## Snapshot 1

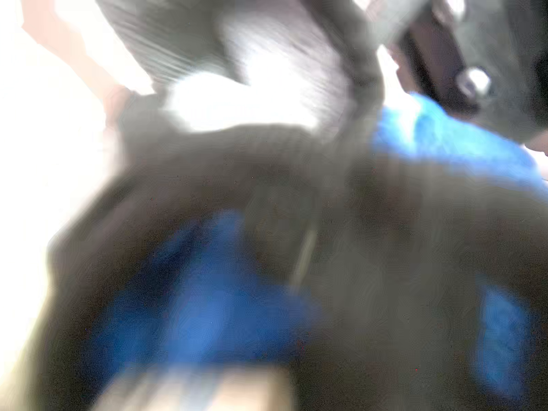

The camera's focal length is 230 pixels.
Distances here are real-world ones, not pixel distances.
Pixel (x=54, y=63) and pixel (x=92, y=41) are 6.2 cm apart.
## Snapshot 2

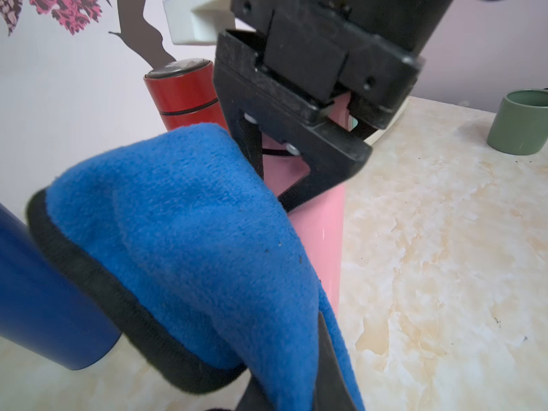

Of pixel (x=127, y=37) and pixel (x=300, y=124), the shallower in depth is pixel (x=300, y=124).
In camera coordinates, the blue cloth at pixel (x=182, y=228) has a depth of 6.5 cm.
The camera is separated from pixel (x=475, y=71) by 50.4 cm.
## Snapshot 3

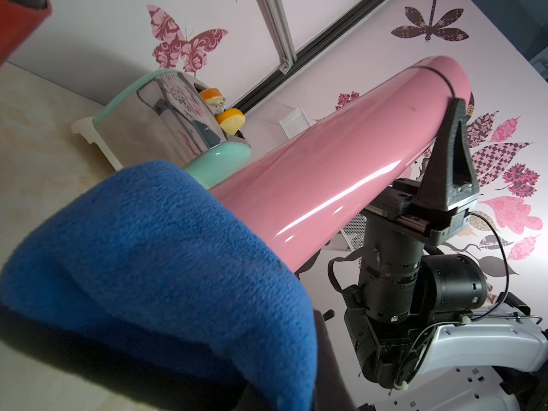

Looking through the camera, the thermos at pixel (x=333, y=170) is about 11.8 cm away.
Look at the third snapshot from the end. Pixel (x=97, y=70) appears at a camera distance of 39.7 cm.
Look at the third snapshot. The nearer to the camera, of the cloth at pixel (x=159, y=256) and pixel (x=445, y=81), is the cloth at pixel (x=159, y=256).
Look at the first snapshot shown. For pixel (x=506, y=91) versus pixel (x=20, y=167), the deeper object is pixel (x=20, y=167).
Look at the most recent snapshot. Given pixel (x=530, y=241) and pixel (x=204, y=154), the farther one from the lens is pixel (x=530, y=241).
